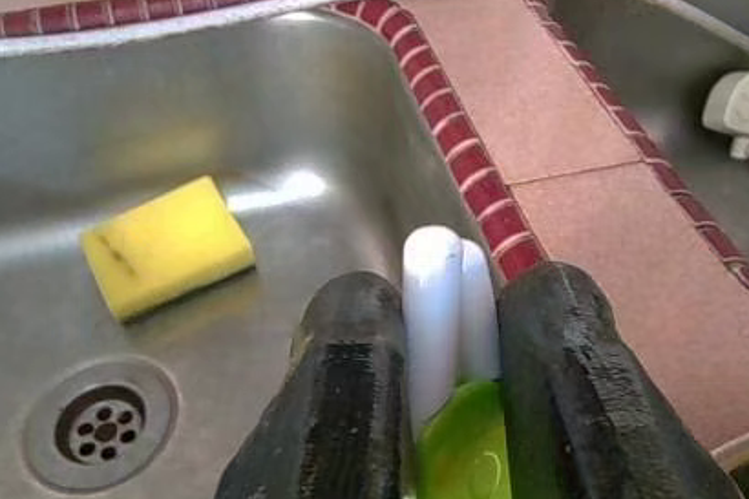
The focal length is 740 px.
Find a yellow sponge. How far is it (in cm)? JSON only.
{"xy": [178, 242], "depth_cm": 46.4}
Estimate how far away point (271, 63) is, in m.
0.437
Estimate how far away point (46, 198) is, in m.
0.474
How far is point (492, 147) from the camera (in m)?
0.325
